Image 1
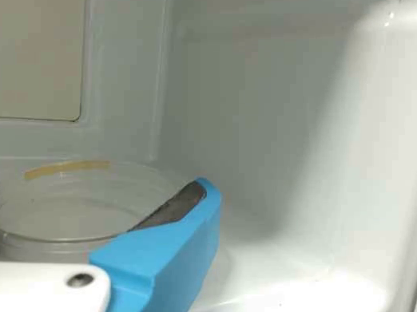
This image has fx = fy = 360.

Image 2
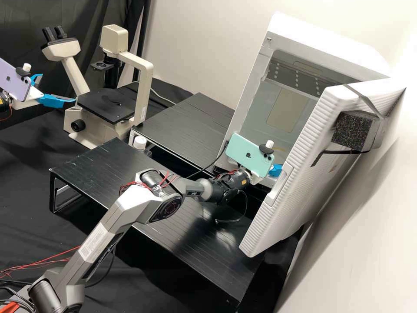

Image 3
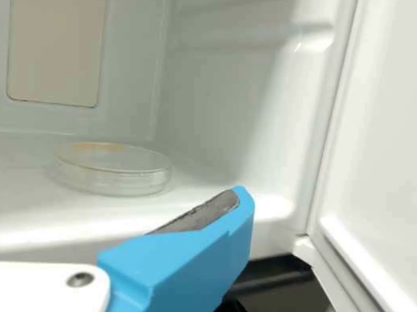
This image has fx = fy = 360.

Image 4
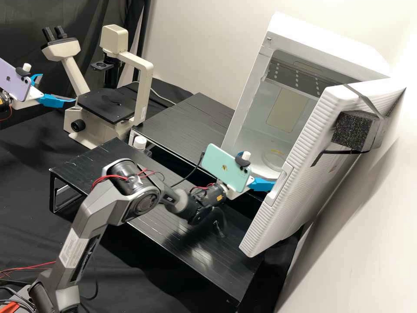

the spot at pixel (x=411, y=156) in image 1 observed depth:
16 cm
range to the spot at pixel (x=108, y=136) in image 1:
36 cm
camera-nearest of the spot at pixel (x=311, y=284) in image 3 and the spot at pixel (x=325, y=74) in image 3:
The spot at pixel (x=325, y=74) in image 3
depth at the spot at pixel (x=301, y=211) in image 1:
22 cm
